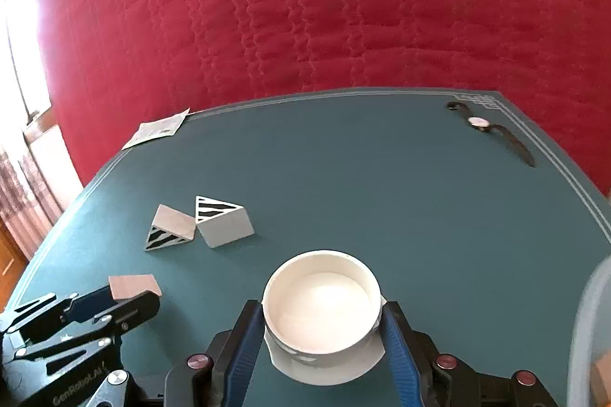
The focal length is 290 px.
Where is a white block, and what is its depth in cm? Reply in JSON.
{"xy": [223, 222], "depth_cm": 21.7}
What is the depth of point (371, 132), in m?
0.340
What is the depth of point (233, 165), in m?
0.326
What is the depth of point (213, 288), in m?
0.199
